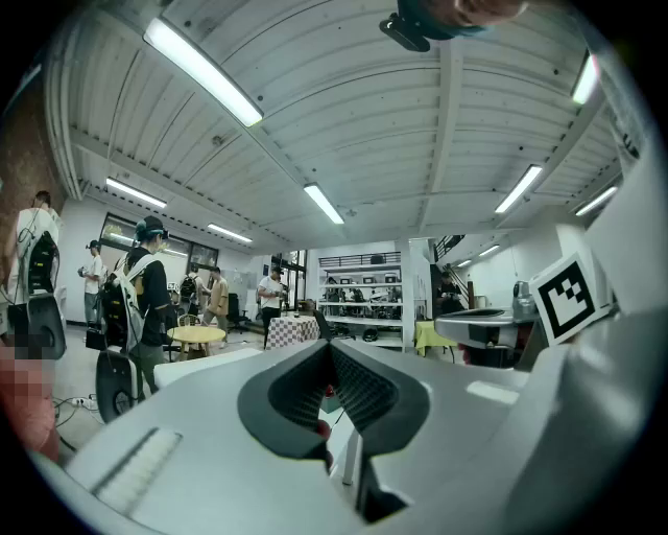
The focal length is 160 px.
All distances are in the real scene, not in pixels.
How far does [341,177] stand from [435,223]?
277.6 cm

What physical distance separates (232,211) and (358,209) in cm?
279.2

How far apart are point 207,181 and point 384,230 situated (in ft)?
13.511

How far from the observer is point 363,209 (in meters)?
3.133

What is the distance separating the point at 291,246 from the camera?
16.804 ft

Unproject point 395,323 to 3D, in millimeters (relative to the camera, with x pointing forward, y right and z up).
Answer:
(3230, 1417, -1284)

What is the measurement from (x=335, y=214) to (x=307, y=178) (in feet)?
2.523

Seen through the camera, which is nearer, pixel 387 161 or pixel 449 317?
pixel 449 317

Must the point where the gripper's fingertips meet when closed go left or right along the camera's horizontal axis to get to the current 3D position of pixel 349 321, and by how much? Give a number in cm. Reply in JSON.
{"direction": "right", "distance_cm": 41.6}

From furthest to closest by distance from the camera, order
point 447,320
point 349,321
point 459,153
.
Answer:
point 349,321
point 459,153
point 447,320

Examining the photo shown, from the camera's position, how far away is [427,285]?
5.846m

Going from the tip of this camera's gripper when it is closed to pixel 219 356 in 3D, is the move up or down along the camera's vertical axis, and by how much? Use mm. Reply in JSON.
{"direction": "down", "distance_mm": 472}

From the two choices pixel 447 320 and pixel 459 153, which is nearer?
pixel 447 320

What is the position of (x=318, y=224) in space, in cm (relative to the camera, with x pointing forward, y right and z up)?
(384.8, -30.3, 103.3)

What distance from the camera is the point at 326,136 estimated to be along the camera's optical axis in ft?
5.080

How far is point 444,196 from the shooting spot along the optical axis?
8.036ft

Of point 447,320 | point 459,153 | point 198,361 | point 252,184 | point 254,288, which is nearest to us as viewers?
point 447,320

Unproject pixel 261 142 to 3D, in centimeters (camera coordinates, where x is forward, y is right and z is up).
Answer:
(136.6, -75.0, 132.8)

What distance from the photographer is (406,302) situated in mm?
3294

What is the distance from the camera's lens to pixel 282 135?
149.8 cm

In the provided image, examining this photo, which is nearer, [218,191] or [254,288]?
[218,191]

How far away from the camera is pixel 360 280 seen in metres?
3.953

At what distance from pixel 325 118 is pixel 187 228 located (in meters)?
4.623

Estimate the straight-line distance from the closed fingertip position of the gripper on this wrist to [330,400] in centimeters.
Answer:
50.9

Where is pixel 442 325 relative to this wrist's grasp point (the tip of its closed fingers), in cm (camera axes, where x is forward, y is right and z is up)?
(5.5, 12.9, -2.1)

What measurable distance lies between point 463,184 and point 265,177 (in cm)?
329.2

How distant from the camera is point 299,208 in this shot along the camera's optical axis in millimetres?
3155
